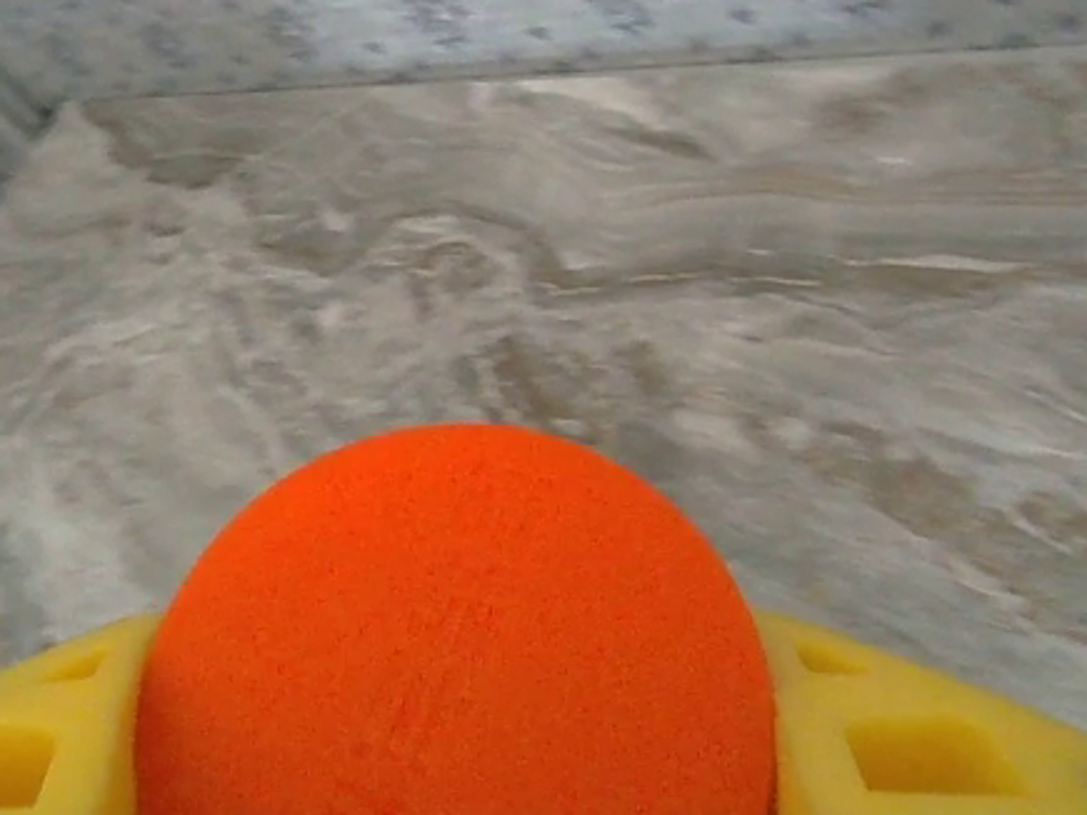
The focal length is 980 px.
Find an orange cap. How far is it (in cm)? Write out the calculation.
Location: (456, 673)
Edge pixels: (148, 664), (765, 664)
Apparent size = 765 - 148 = 617 px
Physical size ≈ 4.8 cm
Distance from the camera = focal length × physical size / apparent size = 980 × 4.8 / 617 = 7.6 cm
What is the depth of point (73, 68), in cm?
77.1
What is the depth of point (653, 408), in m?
0.416
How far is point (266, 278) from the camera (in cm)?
57.0
